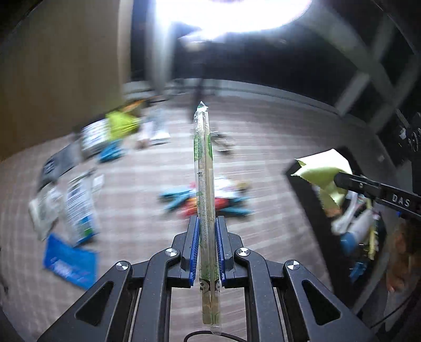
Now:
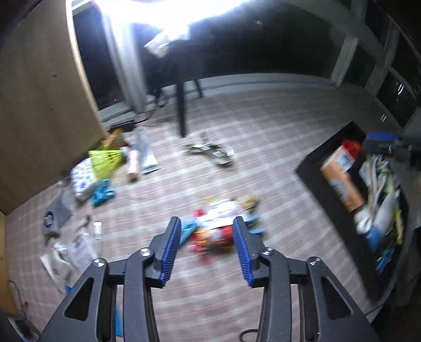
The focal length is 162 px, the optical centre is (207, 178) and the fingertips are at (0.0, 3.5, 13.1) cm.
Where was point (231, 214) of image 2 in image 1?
[222, 191]
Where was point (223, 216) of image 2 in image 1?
[215, 192]
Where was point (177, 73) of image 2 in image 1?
[201, 69]
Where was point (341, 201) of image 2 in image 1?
[321, 205]
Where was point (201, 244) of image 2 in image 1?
[192, 210]
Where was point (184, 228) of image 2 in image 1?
[178, 194]
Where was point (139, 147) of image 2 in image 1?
[153, 121]
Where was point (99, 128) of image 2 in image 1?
[120, 97]
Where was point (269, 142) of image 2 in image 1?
[268, 145]
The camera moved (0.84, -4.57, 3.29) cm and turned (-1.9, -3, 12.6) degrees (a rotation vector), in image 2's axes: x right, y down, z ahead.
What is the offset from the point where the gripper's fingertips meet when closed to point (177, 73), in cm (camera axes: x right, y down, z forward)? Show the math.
In image 1: (201, 69)
Lens distortion: too large to triangulate
Estimated depth ≈ 23.8 cm
Right of the camera ≈ -5.2 cm
Down from the camera ≈ -18.5 cm
From the fingertips = (right, down, depth) − fingertips = (-5.2, -18.5, 23.8) − (0.0, 3.5, 13.1) = (-5.2, -22.0, 10.7) cm
If I closed now, would that point be between the fingertips? no
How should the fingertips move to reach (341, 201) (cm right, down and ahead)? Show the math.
In image 1: (321, 205)
Lens distortion: too large to triangulate
Estimated depth ≈ 18.9 cm
Right of the camera ≈ 21.3 cm
Down from the camera ≈ 3.7 cm
From the fingertips = (right, down, depth) − fingertips = (21.3, 3.7, 18.9) − (0.0, 3.5, 13.1) = (21.3, 0.2, 5.8) cm
If I closed now, would that point be between the fingertips? no
